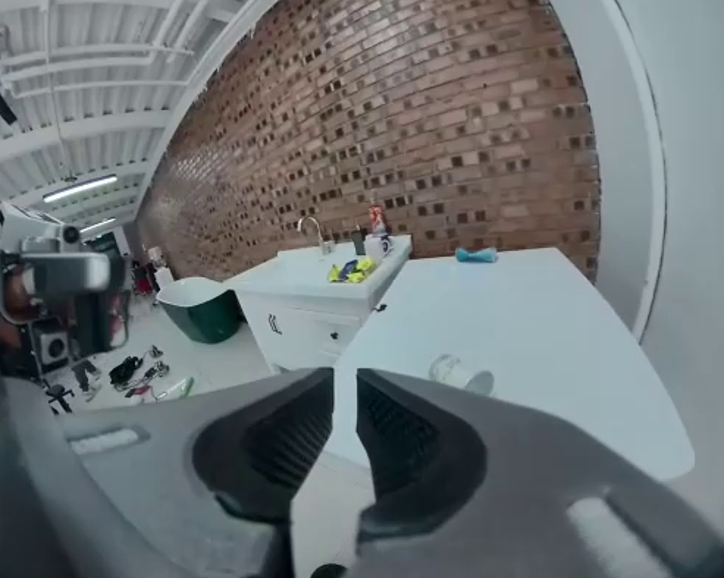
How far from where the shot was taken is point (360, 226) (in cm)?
115.8

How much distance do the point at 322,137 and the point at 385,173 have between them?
42.6 cm

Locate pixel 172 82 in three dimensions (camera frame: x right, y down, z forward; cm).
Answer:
(-168.0, -178.5, 103.6)

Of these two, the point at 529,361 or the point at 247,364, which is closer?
the point at 529,361

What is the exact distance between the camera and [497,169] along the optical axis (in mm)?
726

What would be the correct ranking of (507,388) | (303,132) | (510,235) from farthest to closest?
(303,132)
(510,235)
(507,388)

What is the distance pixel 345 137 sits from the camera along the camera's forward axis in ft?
3.109

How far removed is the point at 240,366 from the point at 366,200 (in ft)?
5.767

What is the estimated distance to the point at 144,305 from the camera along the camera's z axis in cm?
386.5

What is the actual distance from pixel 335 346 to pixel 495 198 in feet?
3.016

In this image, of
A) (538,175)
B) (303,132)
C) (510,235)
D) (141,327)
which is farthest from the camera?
(141,327)

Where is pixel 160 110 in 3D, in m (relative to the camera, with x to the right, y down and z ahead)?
(-2.710, -2.322, 1.691)

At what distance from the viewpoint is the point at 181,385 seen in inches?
62.83

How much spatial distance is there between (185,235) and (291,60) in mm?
2939

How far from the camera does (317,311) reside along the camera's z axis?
92.0 cm

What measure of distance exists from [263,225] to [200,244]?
62.35 inches

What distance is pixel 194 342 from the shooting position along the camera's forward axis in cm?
228.8

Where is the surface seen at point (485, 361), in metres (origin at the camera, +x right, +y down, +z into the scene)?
(0.224, 0.136, 0.380)

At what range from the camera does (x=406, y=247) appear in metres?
0.989

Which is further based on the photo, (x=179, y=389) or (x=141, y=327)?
(x=141, y=327)

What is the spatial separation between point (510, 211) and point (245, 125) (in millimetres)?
1748

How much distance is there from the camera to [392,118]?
804 mm

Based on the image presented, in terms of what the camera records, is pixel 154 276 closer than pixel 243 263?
No
